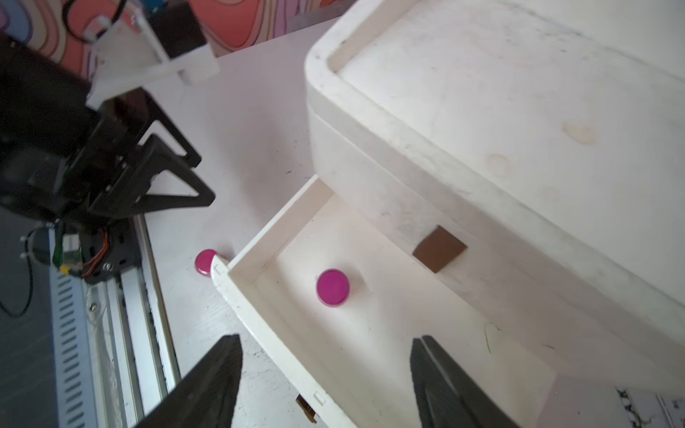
Input: Looking at the square brown handle, how wide is it?
Output: About 2.4 centimetres.
Input: Depth reading at the white plastic drawer chest?
Output: About 15.5 centimetres.
